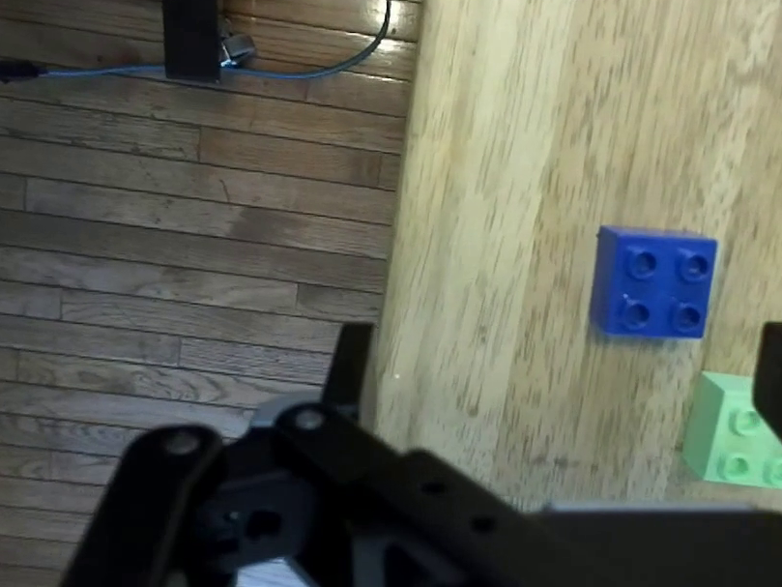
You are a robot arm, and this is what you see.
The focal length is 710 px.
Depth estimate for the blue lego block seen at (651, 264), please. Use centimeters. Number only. 21.7
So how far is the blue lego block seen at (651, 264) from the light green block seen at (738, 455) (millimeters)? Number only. 68
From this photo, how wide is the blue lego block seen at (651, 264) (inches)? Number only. 1.4
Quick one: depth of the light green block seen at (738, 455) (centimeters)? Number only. 22.5
